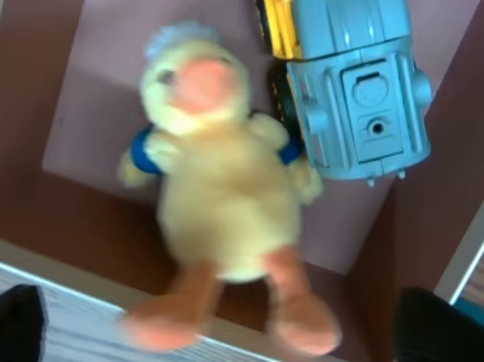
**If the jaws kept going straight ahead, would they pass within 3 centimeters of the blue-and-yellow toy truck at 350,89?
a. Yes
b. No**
b.

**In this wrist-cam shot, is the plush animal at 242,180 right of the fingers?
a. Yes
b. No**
a.

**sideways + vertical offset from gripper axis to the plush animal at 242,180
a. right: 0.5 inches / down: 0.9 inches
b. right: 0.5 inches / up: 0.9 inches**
a.

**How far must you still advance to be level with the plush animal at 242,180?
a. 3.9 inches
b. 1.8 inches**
a.

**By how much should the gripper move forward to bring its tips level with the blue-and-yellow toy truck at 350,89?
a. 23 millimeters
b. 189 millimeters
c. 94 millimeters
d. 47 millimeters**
c.

